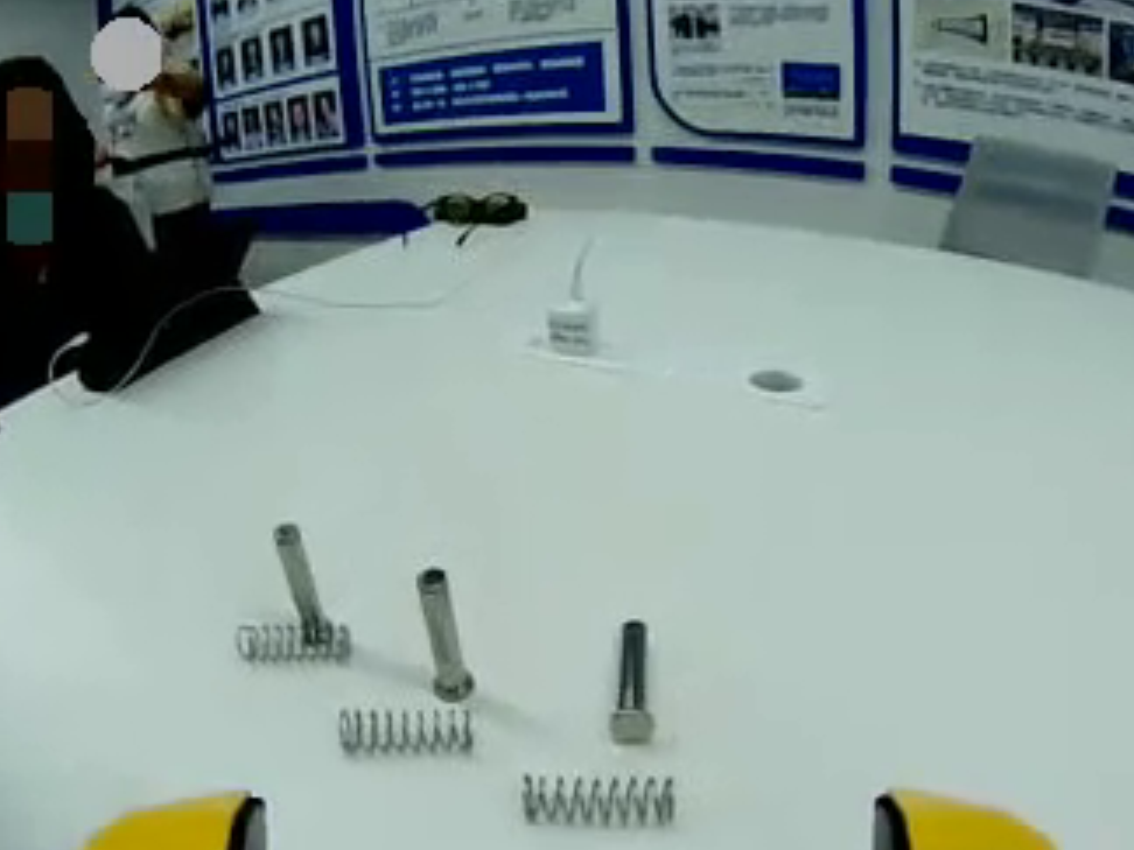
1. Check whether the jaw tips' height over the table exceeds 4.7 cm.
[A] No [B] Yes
B
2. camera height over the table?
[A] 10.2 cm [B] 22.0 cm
B
